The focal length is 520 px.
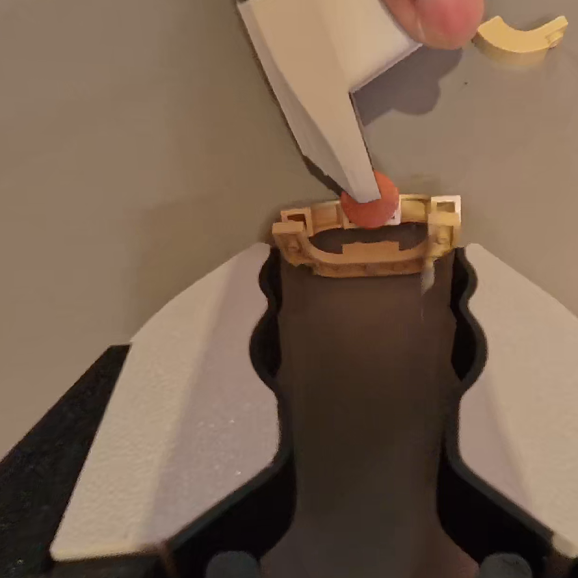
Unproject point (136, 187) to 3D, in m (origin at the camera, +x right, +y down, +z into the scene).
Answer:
(-0.046, -0.032, 0.175)

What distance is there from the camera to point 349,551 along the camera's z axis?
14.4 centimetres

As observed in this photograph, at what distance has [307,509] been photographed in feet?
0.487

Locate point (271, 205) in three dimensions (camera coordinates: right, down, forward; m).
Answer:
(-0.004, -0.026, 0.163)

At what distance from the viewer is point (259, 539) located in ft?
0.245

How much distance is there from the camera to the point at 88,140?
18.1 centimetres

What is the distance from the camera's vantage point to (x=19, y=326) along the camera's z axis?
0.177m

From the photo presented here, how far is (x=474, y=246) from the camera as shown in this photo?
0.118 m

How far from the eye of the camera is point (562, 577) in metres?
0.059

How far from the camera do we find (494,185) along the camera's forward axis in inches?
5.84

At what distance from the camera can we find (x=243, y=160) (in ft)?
0.550
